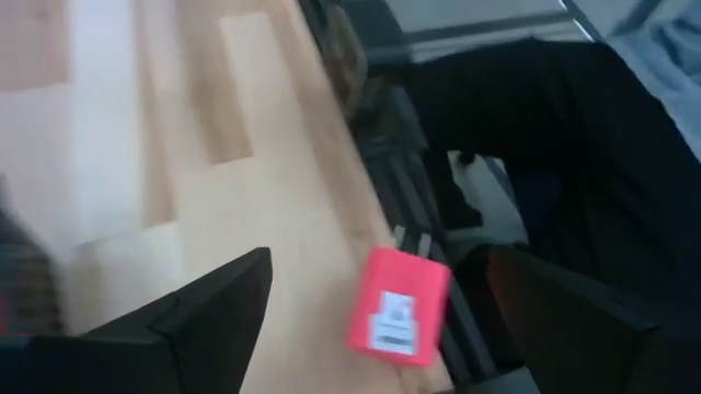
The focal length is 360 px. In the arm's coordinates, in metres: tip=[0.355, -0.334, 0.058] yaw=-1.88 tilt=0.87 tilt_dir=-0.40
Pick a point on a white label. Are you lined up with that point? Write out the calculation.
White label: pixel (397, 306)
Going straight down, the gripper lands at: (368, 296)
Offset right in the picture ≈ 0.012 m
Offset up in the picture ≈ -0.005 m
Picture right, in the arm's axes = (cos(yaw), sin(yaw)) = (cos(-1.88), sin(-1.88)) = (-0.304, -0.953)
Picture up, in the arm's axes = (-sin(yaw), cos(yaw)) = (0.953, -0.304)
Move = offset right * picture right + offset up * picture up = 0.012 * (-0.304, -0.953) + (-0.005) * (0.953, -0.304) = (-0.008, -0.010) m
Target = tip + move = (0.355, -0.334) + (-0.008, -0.010) = (0.347, -0.344) m
Distance to move = sqrt((-0.008)^2 + (-0.010)^2) = 0.013 m
Lined up (within 0.02 m)? 0.013 < 0.02, so yes
